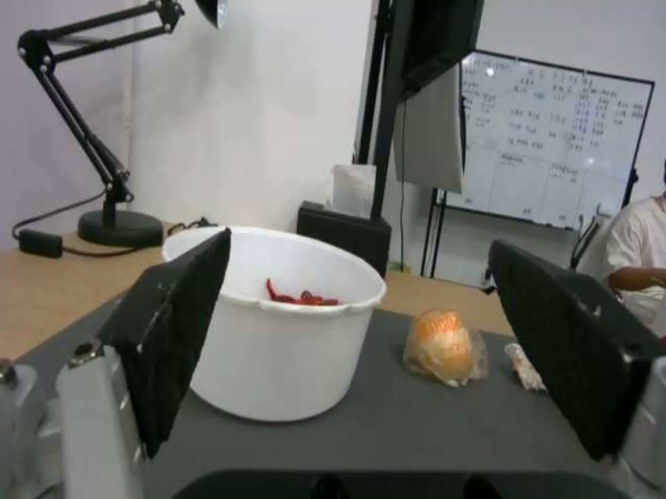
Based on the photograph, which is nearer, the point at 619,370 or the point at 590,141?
the point at 619,370

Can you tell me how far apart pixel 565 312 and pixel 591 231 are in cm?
260.0

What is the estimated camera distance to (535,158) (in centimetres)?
284.0

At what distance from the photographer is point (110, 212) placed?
65.6cm

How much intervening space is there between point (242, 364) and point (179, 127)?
26.49 inches

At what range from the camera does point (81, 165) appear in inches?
30.89

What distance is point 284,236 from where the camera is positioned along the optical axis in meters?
0.474

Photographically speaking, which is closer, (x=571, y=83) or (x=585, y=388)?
(x=585, y=388)

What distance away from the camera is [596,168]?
2866 millimetres

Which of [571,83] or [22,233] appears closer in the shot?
[22,233]

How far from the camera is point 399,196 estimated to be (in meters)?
3.005

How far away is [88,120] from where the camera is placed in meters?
0.755

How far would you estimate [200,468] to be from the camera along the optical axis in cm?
24.5

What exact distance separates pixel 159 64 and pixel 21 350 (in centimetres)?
62.5

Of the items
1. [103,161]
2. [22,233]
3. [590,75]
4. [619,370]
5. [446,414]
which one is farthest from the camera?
[590,75]

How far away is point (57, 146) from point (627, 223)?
2.578 meters

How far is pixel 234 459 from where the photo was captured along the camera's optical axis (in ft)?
0.850

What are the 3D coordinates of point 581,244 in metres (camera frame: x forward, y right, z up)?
(2.184, 1.624, 0.032)

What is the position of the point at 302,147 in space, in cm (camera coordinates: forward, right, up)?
(81.7, -7.5, 18.9)

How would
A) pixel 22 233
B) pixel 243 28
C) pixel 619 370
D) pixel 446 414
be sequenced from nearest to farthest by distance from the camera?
pixel 619 370 → pixel 446 414 → pixel 22 233 → pixel 243 28

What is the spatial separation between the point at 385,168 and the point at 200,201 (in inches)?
19.52

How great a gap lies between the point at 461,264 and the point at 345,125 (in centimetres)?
260.3

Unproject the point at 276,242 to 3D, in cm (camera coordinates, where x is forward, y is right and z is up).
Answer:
(47.1, -7.9, 0.9)
